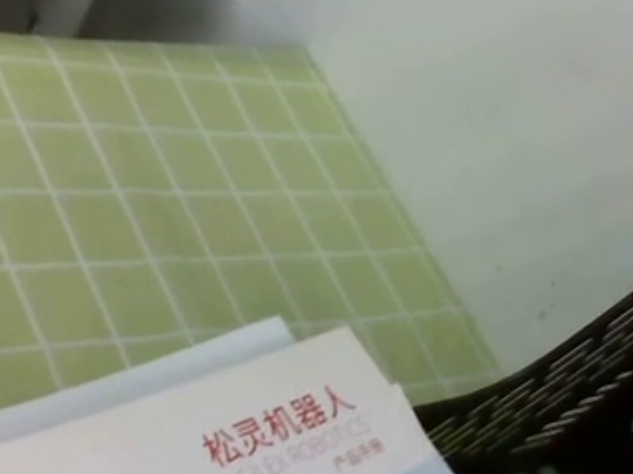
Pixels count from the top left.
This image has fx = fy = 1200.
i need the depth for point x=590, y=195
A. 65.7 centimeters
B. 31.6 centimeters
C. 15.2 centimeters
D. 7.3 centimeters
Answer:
A
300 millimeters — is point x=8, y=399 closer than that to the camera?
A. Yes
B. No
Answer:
B
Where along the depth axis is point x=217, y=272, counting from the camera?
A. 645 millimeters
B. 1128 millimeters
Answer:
A
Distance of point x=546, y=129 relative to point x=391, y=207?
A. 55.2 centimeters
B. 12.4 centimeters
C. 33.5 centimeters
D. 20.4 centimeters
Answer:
B
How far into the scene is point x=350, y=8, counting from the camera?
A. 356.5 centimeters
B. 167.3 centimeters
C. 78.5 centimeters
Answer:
C
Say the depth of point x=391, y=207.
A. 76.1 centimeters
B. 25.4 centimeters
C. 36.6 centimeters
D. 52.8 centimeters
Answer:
A
